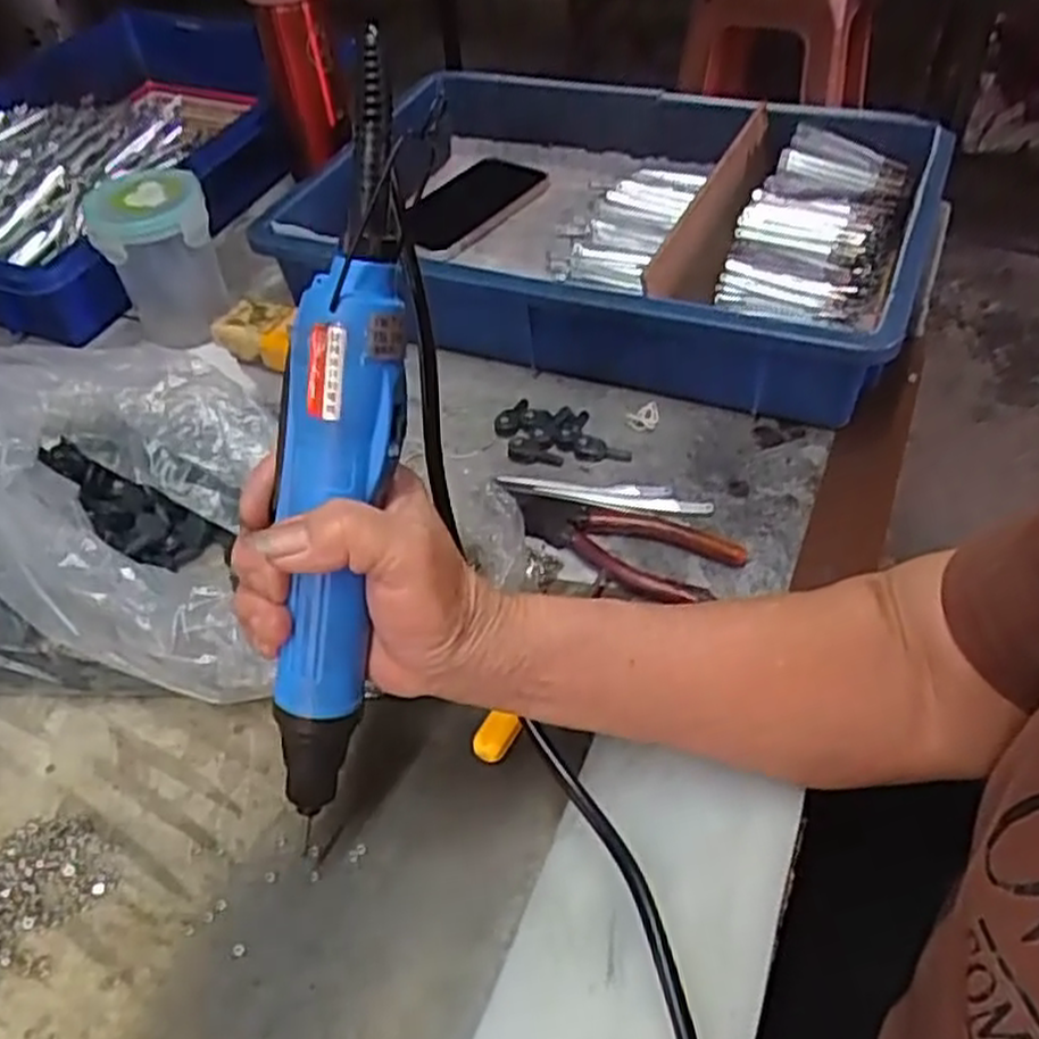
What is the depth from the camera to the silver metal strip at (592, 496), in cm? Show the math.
Edge pixels: (503, 488), (714, 504)
Actual size across the line of sight ≈ 12.3 cm
Size in pixels = √((714 - 503)² + (504 - 488)²) = 212 px
Focal length ≈ 890 px
Depth = focal length × actual size / size in pixels = 890 × 12.3 / 212 = 51.6 cm
